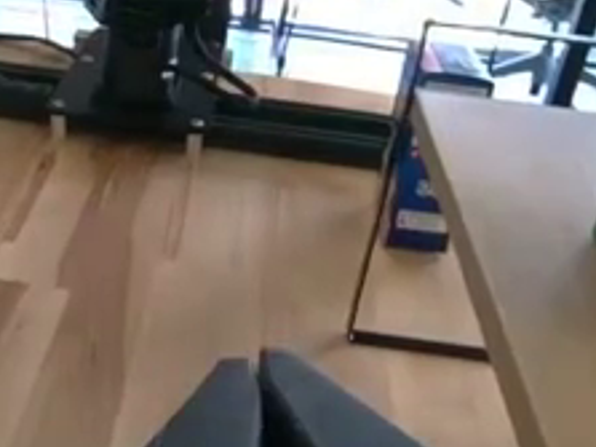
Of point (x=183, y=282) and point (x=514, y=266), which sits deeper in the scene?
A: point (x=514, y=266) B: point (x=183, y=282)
B
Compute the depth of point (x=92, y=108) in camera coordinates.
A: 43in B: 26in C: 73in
B
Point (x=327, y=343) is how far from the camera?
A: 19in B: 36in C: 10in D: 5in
A
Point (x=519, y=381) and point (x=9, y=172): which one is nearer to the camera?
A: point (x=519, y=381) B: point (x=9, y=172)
A
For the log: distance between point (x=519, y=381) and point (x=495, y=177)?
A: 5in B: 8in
A
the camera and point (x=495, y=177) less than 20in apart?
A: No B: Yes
B
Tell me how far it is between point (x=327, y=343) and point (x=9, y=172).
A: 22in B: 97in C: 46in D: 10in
D
